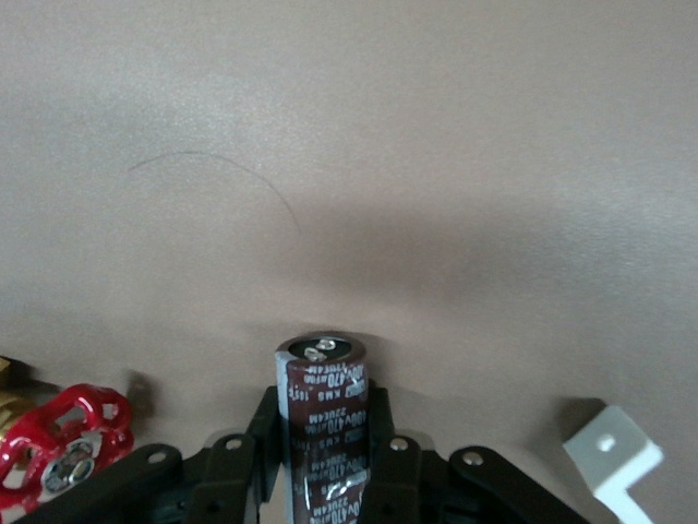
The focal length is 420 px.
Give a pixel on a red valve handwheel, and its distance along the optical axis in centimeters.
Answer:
[60,442], 12.9 centimeters

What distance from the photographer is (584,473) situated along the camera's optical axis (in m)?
0.14

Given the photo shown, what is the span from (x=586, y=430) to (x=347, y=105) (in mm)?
146

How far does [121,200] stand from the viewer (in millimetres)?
153

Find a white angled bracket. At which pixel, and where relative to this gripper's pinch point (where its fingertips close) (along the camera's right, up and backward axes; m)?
(613,452), offset (0.097, 0.000, 0.024)

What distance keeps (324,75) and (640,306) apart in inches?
5.43

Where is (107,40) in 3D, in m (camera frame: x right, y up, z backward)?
(-0.084, 0.077, -0.143)

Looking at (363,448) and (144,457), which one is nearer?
(144,457)

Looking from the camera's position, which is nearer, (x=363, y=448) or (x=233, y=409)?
(x=363, y=448)

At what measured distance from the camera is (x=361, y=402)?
0.13 m

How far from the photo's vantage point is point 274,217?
0.496ft

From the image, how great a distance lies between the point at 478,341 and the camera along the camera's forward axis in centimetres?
15.6

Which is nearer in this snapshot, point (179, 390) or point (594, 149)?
point (594, 149)

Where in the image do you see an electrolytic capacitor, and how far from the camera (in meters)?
[324,419], 0.129 meters

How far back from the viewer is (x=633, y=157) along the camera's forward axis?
0.14 m

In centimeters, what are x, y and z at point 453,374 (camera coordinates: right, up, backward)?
(3.8, -4.1, -15.9)

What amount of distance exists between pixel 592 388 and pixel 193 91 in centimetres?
18.0

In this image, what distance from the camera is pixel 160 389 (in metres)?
0.17

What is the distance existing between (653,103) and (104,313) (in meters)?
0.21

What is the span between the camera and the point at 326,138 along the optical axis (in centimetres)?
14.5
